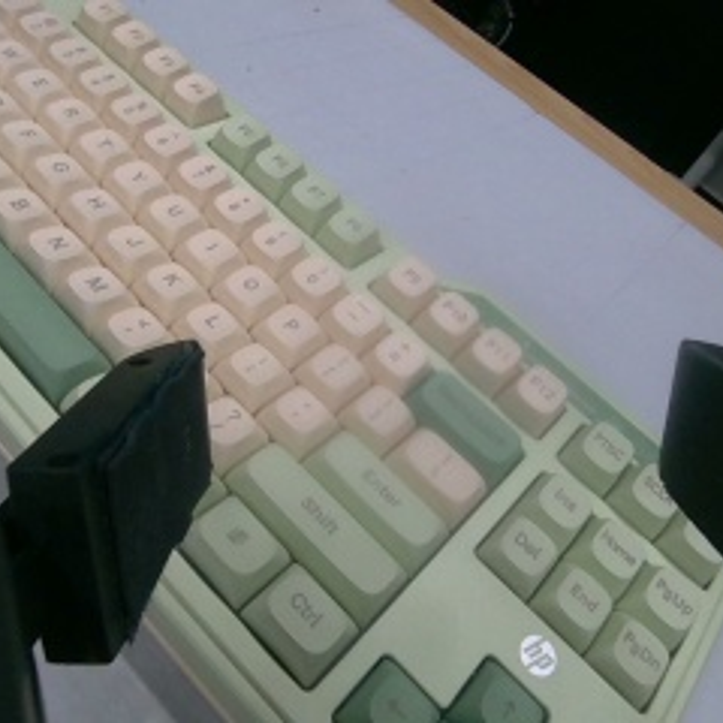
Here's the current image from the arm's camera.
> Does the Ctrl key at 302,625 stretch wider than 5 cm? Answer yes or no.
No.
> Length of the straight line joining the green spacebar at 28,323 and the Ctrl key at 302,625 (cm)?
10.5
